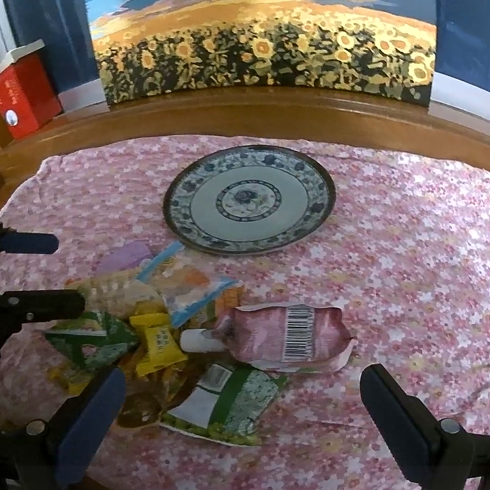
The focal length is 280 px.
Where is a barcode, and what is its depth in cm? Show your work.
Pixel: (301, 317)
Edge pixels: (297, 361), (300, 305)
Size in pixels = sqrt((300 - 297)^2 + (361 - 305)^2) = 56 px
Actual size ≈ 2.6 cm
Distance from the camera = focal length * actual size / size in pixels = 280 * 2.6 / 56 = 13.0 cm
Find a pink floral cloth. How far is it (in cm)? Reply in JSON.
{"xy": [432, 256], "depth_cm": 21.9}
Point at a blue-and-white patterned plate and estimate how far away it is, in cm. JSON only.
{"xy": [245, 198], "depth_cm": 28.9}
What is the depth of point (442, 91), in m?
0.261
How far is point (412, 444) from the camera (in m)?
0.062
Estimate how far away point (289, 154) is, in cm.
31.0
